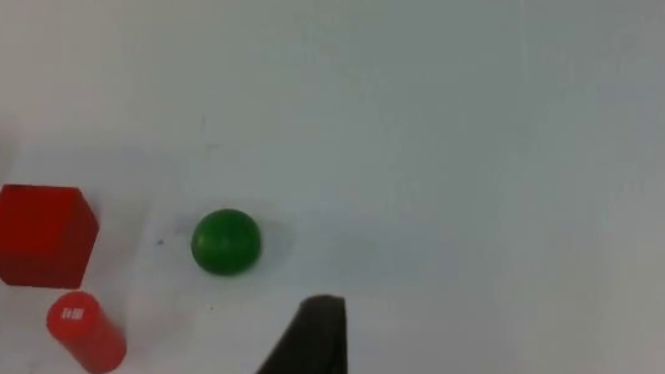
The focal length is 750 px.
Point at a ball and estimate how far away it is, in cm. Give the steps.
Location: (226, 240)
Endpoints: (191, 242), (261, 242)
Size in the image = 261 - 191 = 70 px
Real size: about 4.5 cm
Distance from the camera = focal length * real size / size in the image = 750 * 4.5 / 70 = 48.2 cm
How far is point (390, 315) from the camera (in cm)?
48.5
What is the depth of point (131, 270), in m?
0.508
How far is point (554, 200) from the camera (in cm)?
53.8
